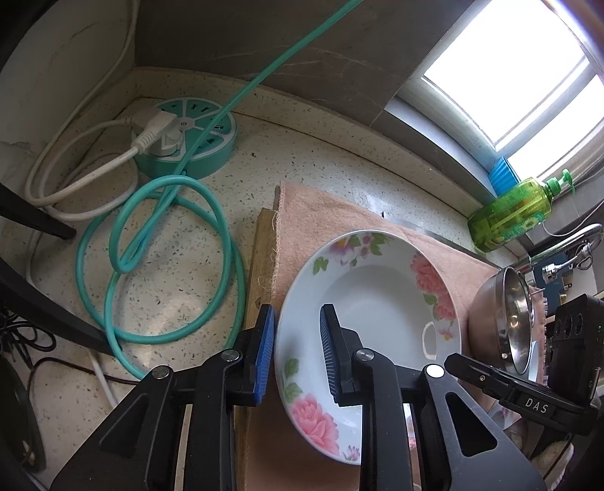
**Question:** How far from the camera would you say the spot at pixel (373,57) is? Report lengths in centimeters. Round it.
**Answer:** 19

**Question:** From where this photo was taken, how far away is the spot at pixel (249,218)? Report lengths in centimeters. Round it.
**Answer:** 21

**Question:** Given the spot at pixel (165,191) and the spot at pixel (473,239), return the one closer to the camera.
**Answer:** spot at pixel (165,191)

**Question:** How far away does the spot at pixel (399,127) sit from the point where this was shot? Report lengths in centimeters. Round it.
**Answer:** 28

